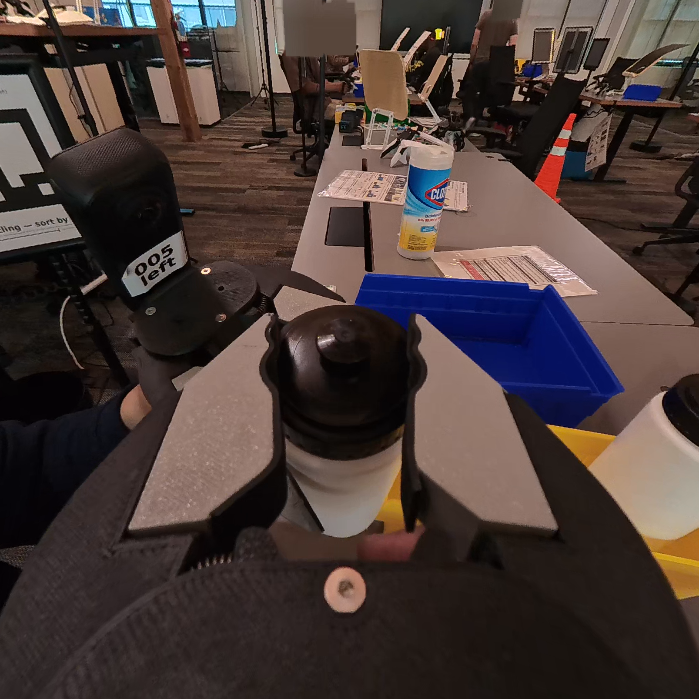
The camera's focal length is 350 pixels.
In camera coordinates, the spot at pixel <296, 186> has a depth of three hundred forty-six centimetres.
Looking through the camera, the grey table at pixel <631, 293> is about seventy-two centimetres away.
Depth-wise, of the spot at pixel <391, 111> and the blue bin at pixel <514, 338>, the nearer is the blue bin at pixel <514, 338>.
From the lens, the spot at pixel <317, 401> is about twelve centimetres away.
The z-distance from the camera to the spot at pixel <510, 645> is four centimetres.
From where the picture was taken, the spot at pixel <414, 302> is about fifty-five centimetres away.
